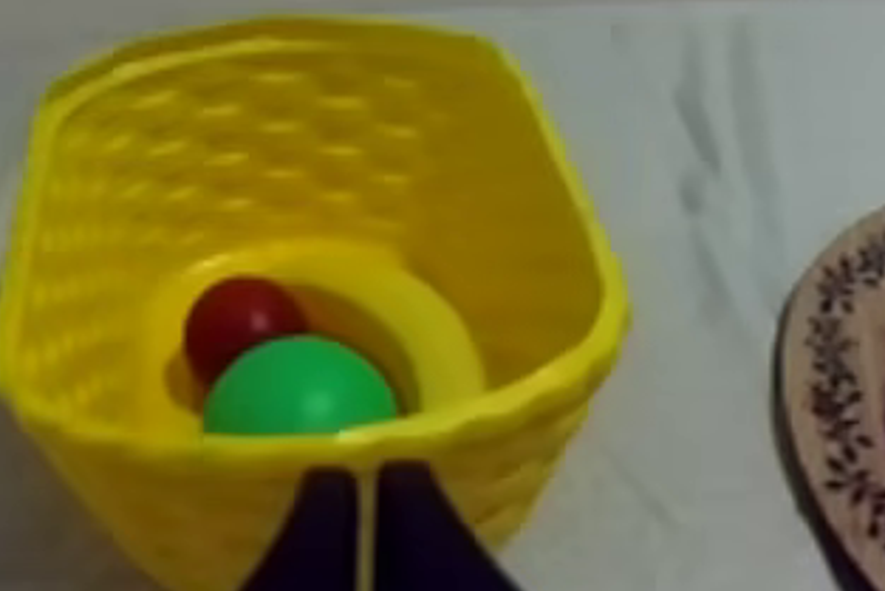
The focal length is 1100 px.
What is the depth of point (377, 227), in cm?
48.4
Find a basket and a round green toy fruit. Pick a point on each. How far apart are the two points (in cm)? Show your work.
Basket: pixel (323, 154), depth ≈ 47.8 cm
Round green toy fruit: pixel (303, 388), depth ≈ 35.3 cm
Difference in the image plane ≈ 8.7 cm
Depth difference = 47.8 - 35.3 = 12.5 cm
Total distance = √(difference in the image plane² + depth difference²) = √(8.7² + 12.5²) = 15.2 cm
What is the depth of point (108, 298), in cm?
44.3
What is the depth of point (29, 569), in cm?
38.2
